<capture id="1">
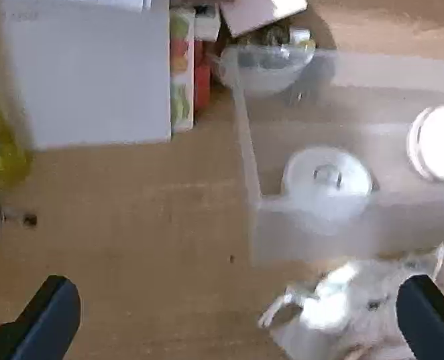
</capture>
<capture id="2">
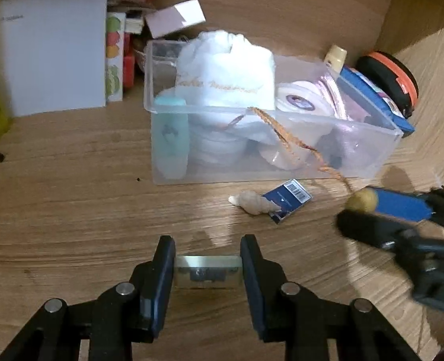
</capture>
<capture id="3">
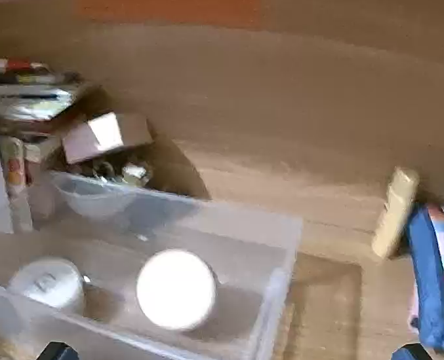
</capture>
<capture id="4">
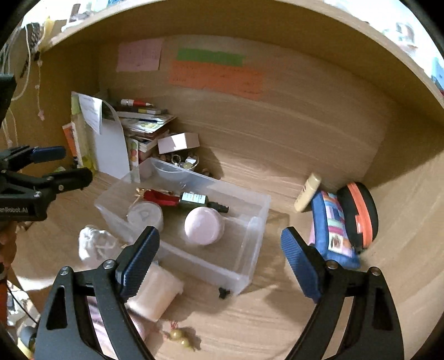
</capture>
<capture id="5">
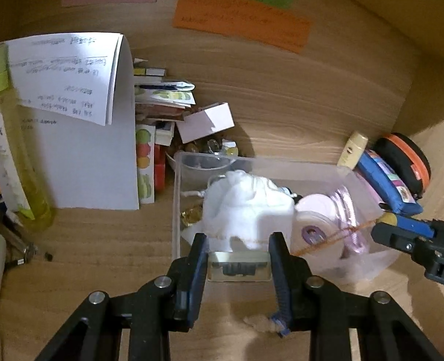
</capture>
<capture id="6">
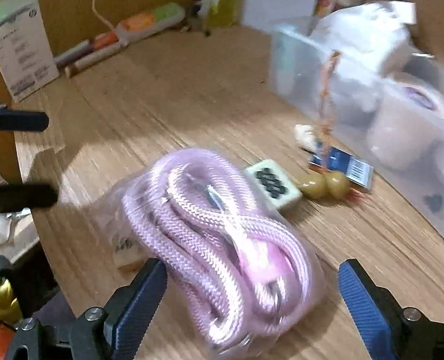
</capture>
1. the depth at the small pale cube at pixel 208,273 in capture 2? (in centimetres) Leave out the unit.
11
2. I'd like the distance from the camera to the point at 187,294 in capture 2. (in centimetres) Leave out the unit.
14
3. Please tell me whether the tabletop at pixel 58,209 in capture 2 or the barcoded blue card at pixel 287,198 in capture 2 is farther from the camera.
barcoded blue card
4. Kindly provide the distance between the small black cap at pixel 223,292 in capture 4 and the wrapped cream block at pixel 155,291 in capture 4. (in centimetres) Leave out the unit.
11
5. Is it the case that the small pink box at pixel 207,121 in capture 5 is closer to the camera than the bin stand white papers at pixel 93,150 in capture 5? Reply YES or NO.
NO.
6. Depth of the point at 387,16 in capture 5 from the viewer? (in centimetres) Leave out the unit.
24
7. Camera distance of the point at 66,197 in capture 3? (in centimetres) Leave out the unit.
40
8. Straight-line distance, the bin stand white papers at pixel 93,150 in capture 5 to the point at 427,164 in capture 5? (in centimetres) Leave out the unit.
57
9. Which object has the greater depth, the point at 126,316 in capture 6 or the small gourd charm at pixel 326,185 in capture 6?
small gourd charm at pixel 326,185 in capture 6
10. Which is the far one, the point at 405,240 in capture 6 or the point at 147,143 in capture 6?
point at 147,143 in capture 6
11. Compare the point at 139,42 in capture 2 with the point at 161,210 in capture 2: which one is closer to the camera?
point at 161,210 in capture 2
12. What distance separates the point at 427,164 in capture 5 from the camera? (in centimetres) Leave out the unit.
32
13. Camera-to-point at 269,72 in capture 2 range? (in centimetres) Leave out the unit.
18
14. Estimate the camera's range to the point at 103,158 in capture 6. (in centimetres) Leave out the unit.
19
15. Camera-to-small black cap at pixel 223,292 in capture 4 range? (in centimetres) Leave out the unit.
22
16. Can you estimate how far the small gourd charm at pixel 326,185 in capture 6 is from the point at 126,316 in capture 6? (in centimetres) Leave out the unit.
14
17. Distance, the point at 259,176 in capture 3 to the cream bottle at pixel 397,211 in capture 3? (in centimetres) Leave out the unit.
16
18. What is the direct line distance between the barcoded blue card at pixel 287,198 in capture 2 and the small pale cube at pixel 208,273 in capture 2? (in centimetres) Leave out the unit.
12
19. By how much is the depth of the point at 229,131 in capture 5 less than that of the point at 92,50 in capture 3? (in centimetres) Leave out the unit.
6
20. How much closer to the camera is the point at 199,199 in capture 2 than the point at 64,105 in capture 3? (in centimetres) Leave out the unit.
19
